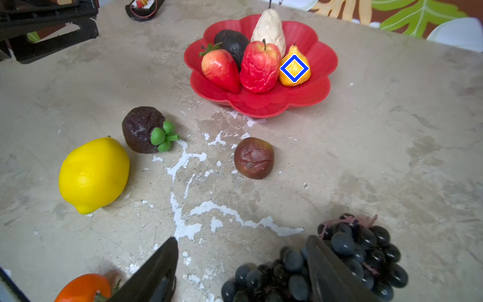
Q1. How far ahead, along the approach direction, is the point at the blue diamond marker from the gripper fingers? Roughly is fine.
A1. About 0.25 m

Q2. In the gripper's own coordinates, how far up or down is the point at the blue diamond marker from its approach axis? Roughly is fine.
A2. Up by 0.07 m

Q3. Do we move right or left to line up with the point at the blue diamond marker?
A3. Right

